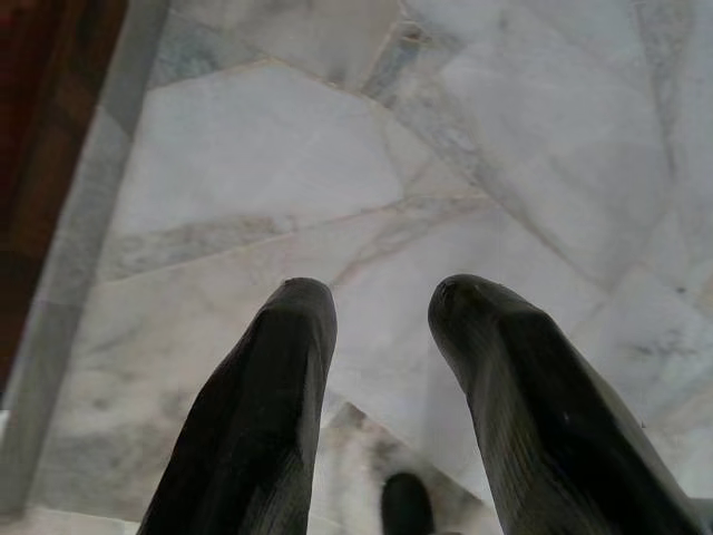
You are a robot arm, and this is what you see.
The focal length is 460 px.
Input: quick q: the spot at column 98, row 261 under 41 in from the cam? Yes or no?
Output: Yes
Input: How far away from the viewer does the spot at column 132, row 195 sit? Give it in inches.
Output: 28.9 in
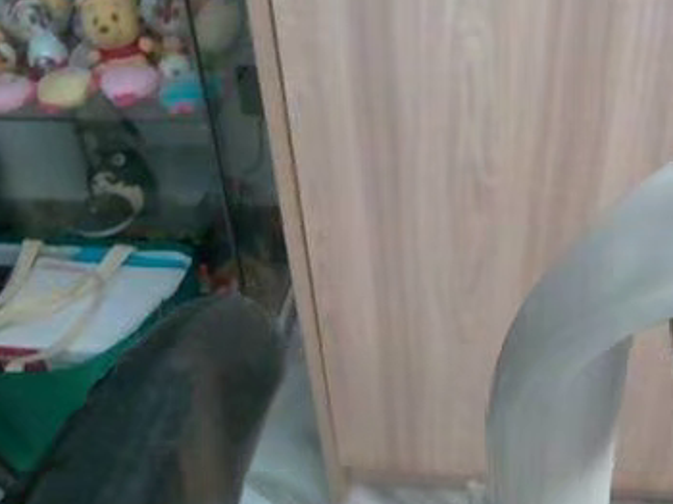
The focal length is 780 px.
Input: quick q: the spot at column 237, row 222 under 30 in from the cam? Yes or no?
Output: No
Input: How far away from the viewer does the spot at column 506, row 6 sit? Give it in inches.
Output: 21.9 in
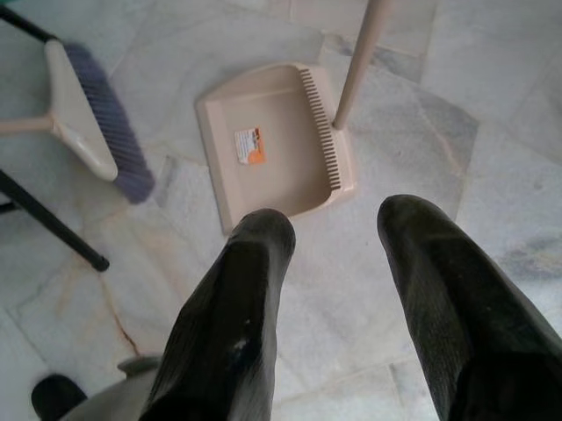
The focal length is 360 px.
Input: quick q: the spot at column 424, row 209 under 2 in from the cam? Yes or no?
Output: No
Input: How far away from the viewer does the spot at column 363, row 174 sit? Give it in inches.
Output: 25.5 in
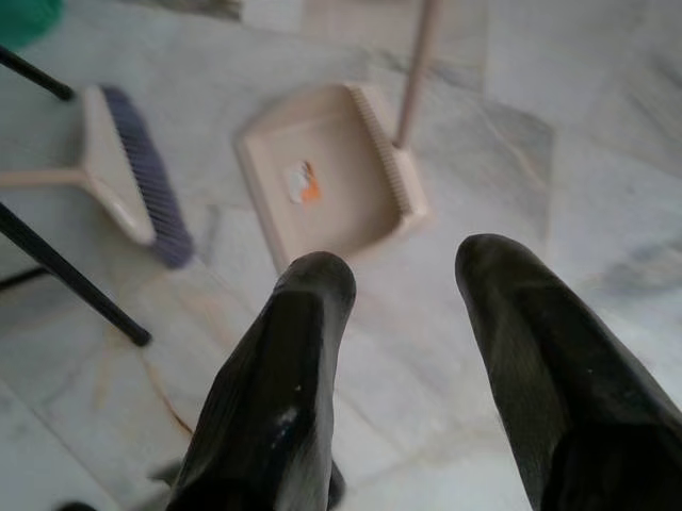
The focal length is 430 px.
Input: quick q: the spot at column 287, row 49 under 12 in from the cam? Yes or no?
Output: No
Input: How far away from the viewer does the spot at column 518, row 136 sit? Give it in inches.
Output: 28.3 in
